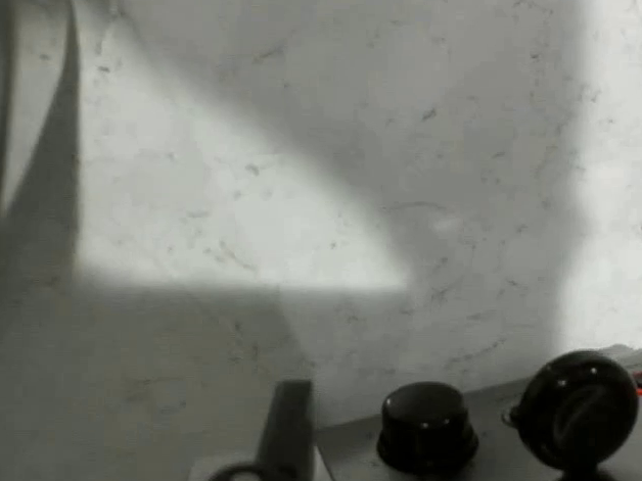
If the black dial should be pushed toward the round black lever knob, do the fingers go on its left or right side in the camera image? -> left
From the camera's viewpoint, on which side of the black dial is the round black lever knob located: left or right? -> right
